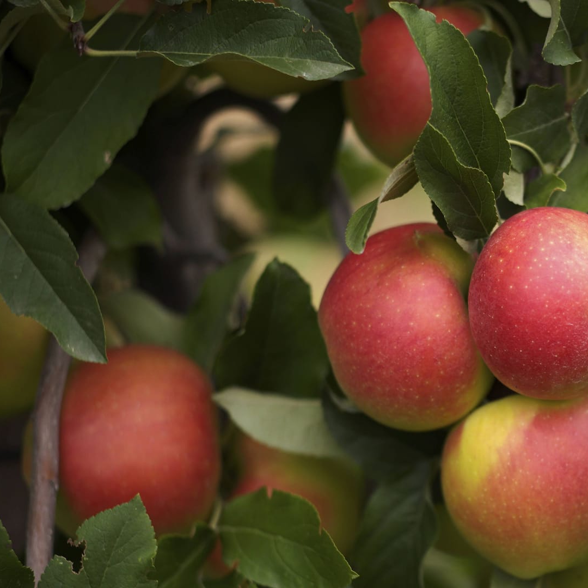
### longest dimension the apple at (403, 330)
7.4 centimeters

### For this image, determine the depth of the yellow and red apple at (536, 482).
48.3 centimeters

